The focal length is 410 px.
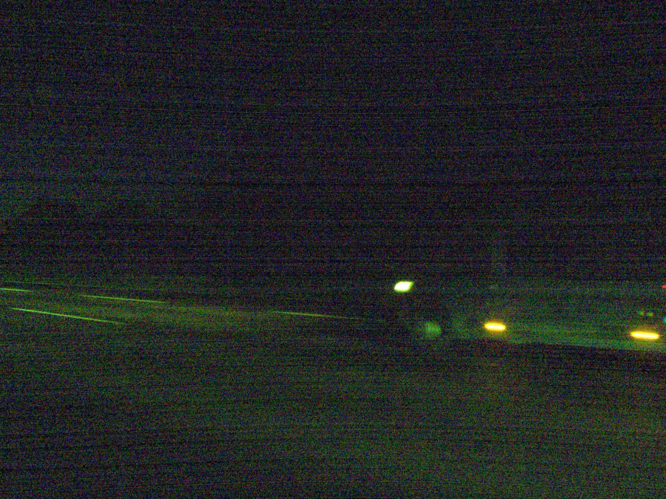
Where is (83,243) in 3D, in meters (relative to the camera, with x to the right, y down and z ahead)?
(-23.12, -0.55, 39.32)

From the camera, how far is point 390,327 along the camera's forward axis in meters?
9.51

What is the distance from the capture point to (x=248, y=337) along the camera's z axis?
27.2 feet

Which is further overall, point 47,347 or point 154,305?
point 154,305

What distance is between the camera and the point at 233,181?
78.1ft

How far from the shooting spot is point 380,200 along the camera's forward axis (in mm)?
17835

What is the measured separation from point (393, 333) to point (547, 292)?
3.65m

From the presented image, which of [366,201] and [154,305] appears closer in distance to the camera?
[154,305]

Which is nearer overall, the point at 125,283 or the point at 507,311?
the point at 507,311

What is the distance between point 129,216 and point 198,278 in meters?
21.4

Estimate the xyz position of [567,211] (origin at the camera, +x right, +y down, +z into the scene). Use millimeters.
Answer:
(3442, -543, 5821)

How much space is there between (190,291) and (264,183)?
6652mm

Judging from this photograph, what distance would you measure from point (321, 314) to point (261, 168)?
12.7 metres

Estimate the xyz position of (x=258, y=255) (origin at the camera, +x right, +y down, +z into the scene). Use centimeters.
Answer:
(-413, 31, 2299)

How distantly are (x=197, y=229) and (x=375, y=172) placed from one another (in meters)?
12.8

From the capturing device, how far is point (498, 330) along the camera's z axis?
20.5 ft

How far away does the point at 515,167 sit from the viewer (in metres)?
19.8

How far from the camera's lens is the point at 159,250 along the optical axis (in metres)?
34.3

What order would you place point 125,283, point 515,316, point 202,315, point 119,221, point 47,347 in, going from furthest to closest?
point 119,221, point 125,283, point 202,315, point 47,347, point 515,316

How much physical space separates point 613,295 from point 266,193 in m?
20.7

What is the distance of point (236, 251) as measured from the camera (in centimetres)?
2380

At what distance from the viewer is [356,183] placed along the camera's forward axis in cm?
1951

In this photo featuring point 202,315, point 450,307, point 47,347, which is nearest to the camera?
point 450,307
